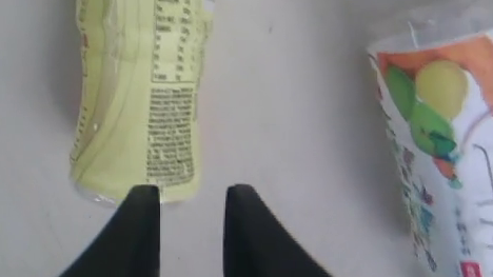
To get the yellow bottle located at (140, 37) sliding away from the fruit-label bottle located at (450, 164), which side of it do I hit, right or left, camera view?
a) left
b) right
b) right
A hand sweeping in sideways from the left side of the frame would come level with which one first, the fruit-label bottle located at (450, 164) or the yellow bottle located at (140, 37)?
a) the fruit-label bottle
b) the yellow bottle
b) the yellow bottle
